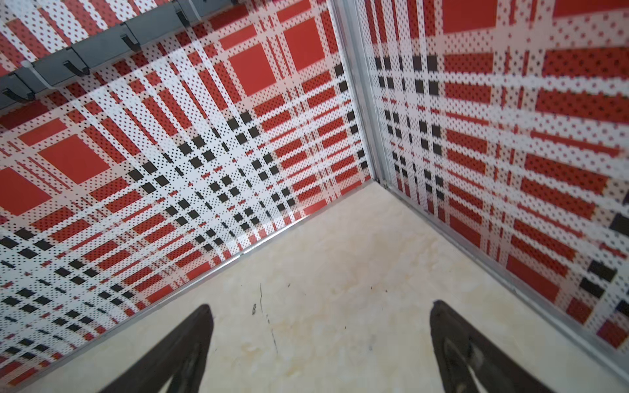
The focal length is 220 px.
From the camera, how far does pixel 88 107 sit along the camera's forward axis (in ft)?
1.256

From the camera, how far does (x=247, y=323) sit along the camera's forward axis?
0.429 m

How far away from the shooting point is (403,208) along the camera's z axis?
520 millimetres

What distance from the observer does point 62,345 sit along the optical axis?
544 mm

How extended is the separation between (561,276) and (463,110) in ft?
0.752

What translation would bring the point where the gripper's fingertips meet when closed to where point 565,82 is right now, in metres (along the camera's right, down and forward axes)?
(0.218, -0.141, 0.097)

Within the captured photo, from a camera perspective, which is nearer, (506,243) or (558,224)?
(558,224)

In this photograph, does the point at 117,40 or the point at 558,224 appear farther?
the point at 117,40

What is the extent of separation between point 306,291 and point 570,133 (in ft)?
1.368

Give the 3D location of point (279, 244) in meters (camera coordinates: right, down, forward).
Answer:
(-0.094, 0.124, 0.572)

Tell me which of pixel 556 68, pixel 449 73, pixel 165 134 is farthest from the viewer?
pixel 165 134

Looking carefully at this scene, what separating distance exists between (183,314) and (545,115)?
27.25 inches

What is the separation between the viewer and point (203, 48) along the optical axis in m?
0.400

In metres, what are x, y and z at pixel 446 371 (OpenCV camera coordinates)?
(0.050, 0.064, 0.084)

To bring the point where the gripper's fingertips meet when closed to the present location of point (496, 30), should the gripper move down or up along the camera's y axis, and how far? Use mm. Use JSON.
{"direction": "up", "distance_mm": 206}

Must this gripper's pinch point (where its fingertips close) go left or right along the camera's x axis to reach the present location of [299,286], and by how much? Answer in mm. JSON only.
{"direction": "left", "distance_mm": 34}

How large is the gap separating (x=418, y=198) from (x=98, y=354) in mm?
812

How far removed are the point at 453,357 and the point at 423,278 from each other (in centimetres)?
33.4

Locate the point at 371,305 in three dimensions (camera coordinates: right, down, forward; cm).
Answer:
(9.3, 17.8, 37.4)

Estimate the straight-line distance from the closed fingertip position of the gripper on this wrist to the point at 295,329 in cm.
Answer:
34.3

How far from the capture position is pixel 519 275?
0.331m

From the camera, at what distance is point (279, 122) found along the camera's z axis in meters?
0.504

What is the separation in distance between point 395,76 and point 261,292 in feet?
1.580

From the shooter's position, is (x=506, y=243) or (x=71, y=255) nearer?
(x=506, y=243)

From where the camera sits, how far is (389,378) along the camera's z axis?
296 millimetres

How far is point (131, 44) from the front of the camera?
356mm

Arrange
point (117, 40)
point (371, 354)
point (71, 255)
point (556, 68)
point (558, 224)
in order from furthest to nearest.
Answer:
point (71, 255) > point (117, 40) > point (371, 354) > point (558, 224) > point (556, 68)
